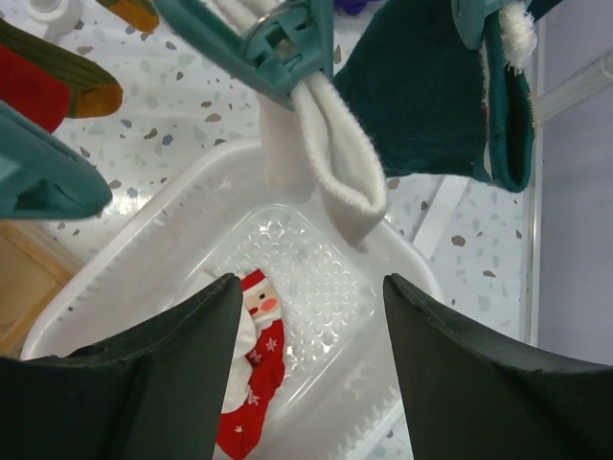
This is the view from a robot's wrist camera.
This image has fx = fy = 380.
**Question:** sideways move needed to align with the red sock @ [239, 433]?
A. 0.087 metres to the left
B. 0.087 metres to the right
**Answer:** A. 0.087 metres to the left

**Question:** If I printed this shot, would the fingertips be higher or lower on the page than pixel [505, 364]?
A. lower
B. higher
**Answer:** B. higher

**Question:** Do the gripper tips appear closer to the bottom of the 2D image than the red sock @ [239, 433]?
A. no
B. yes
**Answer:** A. no

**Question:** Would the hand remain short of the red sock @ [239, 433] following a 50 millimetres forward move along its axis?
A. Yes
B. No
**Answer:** B. No

